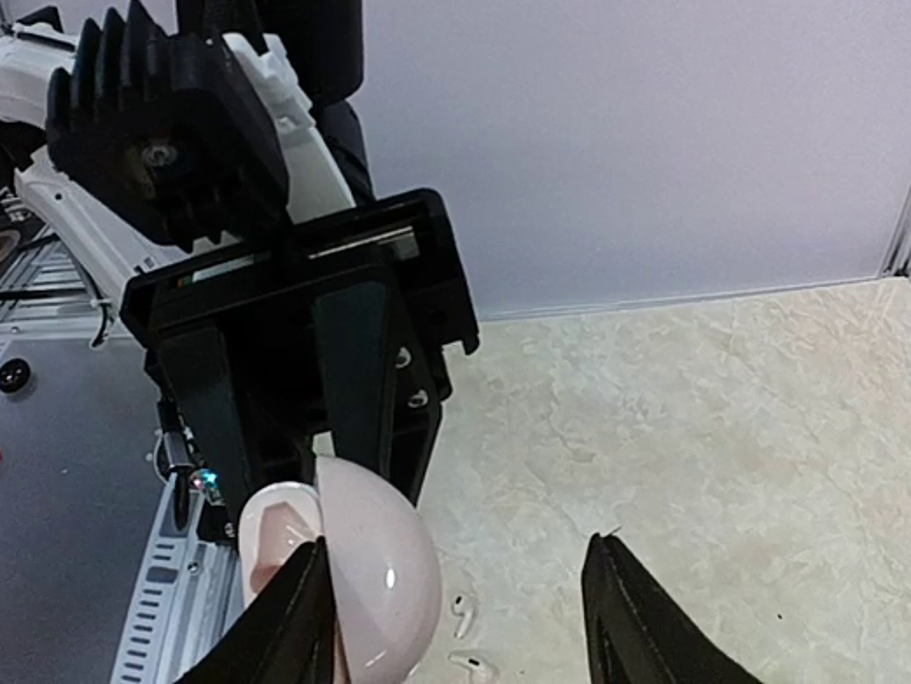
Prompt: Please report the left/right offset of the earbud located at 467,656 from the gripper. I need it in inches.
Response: 0.4 to the right

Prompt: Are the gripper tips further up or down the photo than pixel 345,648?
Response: Up

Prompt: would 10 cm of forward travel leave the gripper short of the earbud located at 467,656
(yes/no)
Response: Yes

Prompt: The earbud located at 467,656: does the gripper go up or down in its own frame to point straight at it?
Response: down

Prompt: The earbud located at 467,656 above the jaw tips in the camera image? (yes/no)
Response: No

